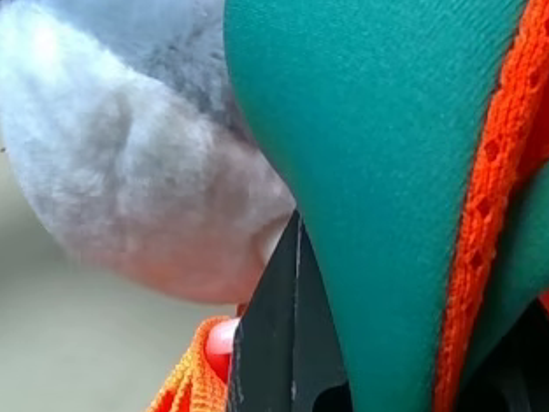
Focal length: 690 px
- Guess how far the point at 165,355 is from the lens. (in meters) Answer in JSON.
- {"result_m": 0.33}
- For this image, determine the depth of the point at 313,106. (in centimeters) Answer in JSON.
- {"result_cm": 8}
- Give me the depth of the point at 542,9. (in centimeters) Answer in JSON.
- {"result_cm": 6}
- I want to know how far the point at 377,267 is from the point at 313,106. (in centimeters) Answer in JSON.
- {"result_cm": 2}
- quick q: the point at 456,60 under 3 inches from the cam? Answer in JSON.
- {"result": true}
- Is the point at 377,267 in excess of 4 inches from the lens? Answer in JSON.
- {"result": false}
